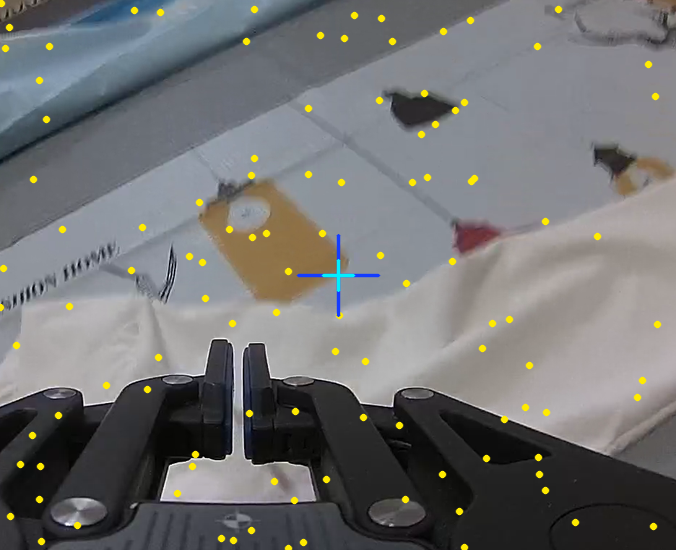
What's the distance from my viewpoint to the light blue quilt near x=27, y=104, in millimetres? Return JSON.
{"result_mm": 470}
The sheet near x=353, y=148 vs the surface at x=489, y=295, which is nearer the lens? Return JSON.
{"result": "surface at x=489, y=295"}
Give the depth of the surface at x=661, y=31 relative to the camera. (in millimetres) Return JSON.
{"result_mm": 458}
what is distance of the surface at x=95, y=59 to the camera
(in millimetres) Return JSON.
{"result_mm": 526}
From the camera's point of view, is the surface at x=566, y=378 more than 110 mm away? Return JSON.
{"result": true}
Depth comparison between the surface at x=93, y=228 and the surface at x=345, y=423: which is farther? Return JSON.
{"result": "surface at x=93, y=228"}
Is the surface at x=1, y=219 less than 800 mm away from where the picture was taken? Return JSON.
{"result": true}
